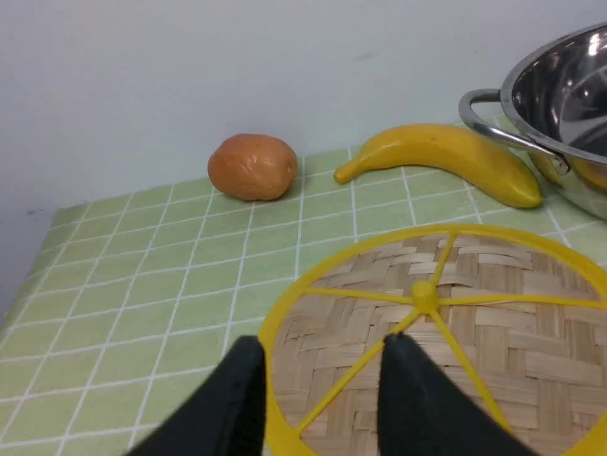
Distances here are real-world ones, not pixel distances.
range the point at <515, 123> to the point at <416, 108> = 14.9 cm
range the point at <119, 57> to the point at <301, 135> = 16.5 cm
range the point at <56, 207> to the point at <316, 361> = 36.1 cm
